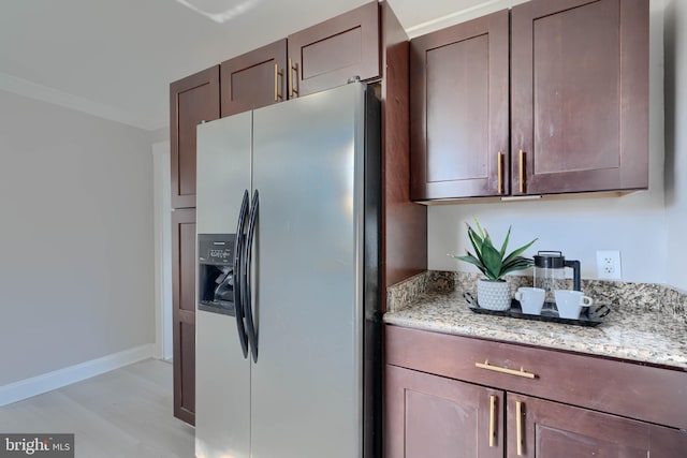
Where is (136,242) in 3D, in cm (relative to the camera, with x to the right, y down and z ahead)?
(-208, 14, 314)

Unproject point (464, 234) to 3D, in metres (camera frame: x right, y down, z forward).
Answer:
(0.66, 0.03, 1.70)

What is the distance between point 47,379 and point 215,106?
2.64m

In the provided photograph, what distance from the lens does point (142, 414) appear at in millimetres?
2189

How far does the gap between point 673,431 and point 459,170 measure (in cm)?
104

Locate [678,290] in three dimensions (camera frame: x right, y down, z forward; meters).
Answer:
(1.28, 0.23, 1.19)

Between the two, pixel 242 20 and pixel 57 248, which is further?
pixel 57 248

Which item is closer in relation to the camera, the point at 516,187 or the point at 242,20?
the point at 516,187

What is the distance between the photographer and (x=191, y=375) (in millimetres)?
1872

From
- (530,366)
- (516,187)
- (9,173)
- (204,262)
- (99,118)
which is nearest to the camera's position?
(530,366)

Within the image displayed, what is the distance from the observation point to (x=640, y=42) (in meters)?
1.10

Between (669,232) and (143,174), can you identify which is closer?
(669,232)

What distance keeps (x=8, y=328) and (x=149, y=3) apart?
8.32ft

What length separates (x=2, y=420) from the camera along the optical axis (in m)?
2.10

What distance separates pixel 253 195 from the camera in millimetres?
1342

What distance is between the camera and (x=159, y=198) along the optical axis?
10.6 ft

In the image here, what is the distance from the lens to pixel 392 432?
3.98ft

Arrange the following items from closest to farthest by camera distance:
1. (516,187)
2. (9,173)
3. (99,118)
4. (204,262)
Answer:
1. (516,187)
2. (204,262)
3. (9,173)
4. (99,118)

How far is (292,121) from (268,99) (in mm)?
419

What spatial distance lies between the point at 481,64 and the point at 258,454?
1.92m

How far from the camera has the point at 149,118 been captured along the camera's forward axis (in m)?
3.11

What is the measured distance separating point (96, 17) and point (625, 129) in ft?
8.27

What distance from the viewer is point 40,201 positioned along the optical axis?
8.16 feet
